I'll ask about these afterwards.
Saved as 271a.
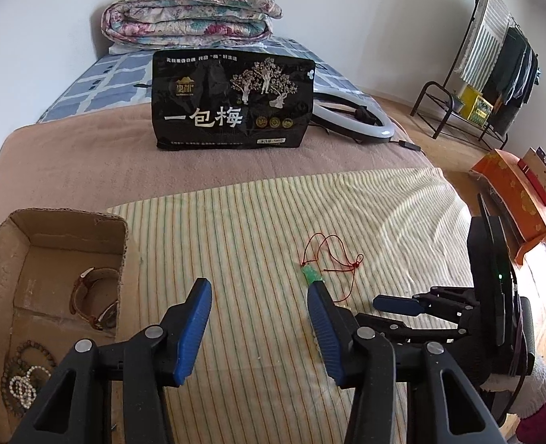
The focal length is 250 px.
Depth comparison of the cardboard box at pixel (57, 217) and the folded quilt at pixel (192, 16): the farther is the folded quilt.
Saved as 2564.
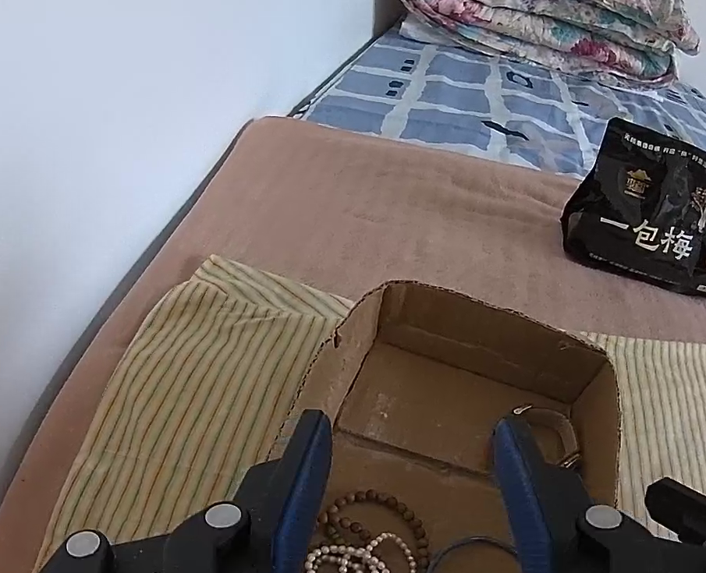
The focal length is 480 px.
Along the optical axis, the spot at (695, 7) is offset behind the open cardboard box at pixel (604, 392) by 0.81 meters.
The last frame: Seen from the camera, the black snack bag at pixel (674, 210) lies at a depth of 0.39 meters.
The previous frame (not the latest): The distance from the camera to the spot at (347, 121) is 0.42 meters.
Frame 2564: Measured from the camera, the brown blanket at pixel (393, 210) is 0.48 meters away.
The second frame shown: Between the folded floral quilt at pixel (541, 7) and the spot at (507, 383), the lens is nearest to the spot at (507, 383).
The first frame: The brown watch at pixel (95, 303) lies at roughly 0.18 meters from the camera.
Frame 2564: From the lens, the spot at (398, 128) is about 0.66 meters away.
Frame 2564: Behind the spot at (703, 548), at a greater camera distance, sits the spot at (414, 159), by 0.50 meters.
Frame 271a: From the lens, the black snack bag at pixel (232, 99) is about 0.31 meters away.
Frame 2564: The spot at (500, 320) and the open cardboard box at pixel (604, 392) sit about 0.08 meters from each other.
